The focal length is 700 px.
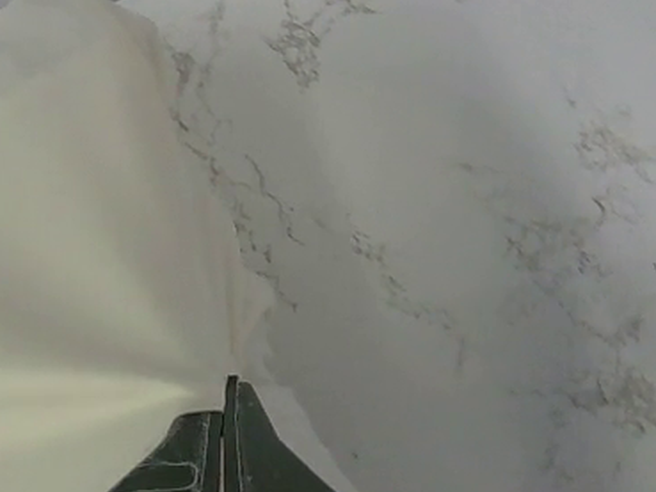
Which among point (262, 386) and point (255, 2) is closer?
point (262, 386)

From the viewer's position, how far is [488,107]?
13.10 inches

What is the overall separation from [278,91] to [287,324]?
0.135 meters

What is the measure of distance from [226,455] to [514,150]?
0.251 meters

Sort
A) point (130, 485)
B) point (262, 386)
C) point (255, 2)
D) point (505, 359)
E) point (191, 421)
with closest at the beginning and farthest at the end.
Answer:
1. point (130, 485)
2. point (191, 421)
3. point (505, 359)
4. point (262, 386)
5. point (255, 2)

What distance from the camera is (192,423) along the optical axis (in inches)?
4.44

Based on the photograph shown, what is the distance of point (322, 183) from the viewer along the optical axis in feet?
1.175

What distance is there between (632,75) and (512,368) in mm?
131

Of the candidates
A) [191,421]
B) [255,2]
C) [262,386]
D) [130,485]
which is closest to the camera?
[130,485]

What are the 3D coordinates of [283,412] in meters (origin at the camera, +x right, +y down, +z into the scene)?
(-0.021, 0.079, 0.323)

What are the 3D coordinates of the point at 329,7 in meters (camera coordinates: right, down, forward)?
(0.000, -0.130, 0.395)

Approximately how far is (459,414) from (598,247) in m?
0.086

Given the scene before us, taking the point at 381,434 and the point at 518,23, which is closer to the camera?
the point at 381,434

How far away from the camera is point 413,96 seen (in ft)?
1.156

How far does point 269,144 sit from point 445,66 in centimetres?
9.8

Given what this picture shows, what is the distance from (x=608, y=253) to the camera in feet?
0.946

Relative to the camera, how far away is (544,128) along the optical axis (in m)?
0.318

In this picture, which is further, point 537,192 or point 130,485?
point 537,192

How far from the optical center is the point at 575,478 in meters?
0.265

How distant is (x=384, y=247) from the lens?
33.1 centimetres

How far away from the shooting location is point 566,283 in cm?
29.1

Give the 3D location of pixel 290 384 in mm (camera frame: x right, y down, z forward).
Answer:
(-18, 66, 327)

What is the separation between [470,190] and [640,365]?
10.1cm
